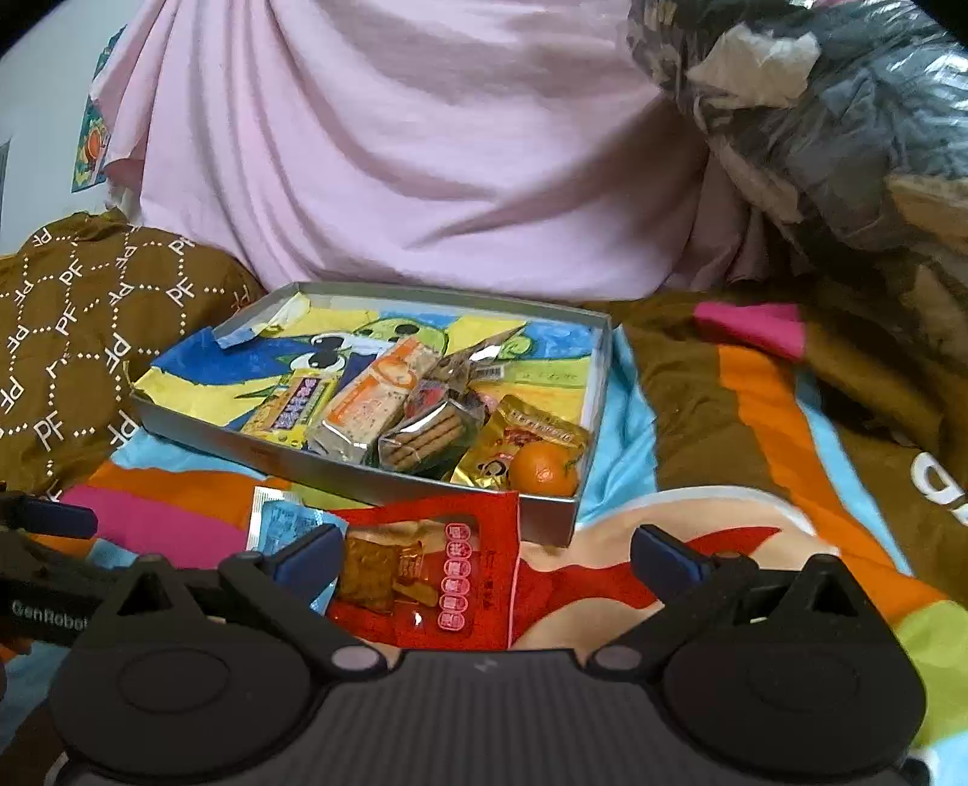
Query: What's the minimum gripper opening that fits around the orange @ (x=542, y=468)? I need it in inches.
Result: 1.3 in
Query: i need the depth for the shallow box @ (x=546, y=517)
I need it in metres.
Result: 0.210 m
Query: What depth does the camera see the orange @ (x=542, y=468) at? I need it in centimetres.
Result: 21.3 cm
